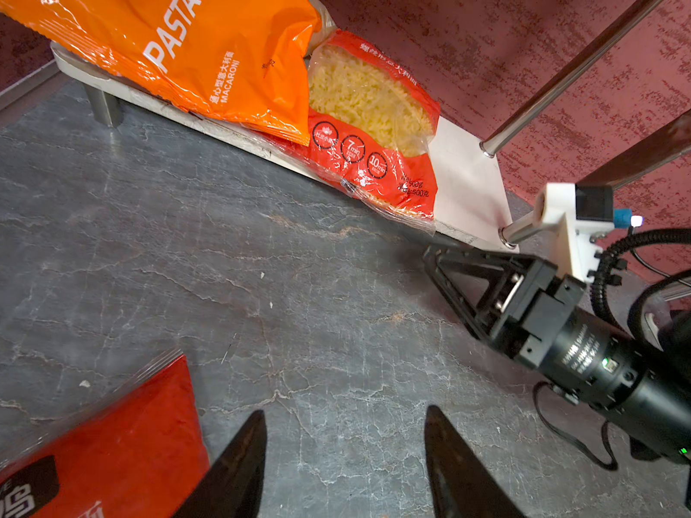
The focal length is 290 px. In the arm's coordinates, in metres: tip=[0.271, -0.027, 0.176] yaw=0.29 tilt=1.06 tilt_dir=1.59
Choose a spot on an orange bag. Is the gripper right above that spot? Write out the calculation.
Orange bag: pixel (217, 55)
Spot straight below the gripper: (248, 434)
Error right in the image ≈ -0.081 m
Error up in the image ≈ 0.240 m
Image right, in the arm's axes = (cos(yaw), sin(yaw)) = (cos(0.29), sin(0.29)) = (0.958, 0.286)
Image up, in the arm's axes = (-sin(yaw), cos(yaw)) = (-0.286, 0.958)
Move = error right · image right + error up · image up = -0.081 · (0.958, 0.286) + 0.240 · (-0.286, 0.958) = (-0.146, 0.207) m
Target = tip + move = (0.271, -0.027) + (-0.146, 0.207) = (0.125, 0.180) m
Distance to move = √((-0.146)² + 0.207²) = 0.253 m
Lined up (within 0.02 m)? 0.253 ≥ 0.02, so no
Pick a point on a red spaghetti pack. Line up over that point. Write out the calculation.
Red spaghetti pack: pixel (128, 462)
Spot straight below the gripper: (248, 434)
Error right in the image ≈ -0.070 m
Error up in the image ≈ -0.013 m
Image right, in the arm's axes = (cos(yaw), sin(yaw)) = (cos(0.29), sin(0.29)) = (0.958, 0.286)
Image up, in the arm's axes = (-sin(yaw), cos(yaw)) = (-0.286, 0.958)
Move = error right · image right + error up · image up = -0.070 · (0.958, 0.286) + (-0.013) · (-0.286, 0.958) = (-0.063, -0.032) m
Target = tip + move = (0.271, -0.027) + (-0.063, -0.032) = (0.208, -0.059) m
Distance to move = √((-0.063)² + (-0.032)²) = 0.071 m
Already lined up (within 0.02 m)? 0.071 ≥ 0.02, so no
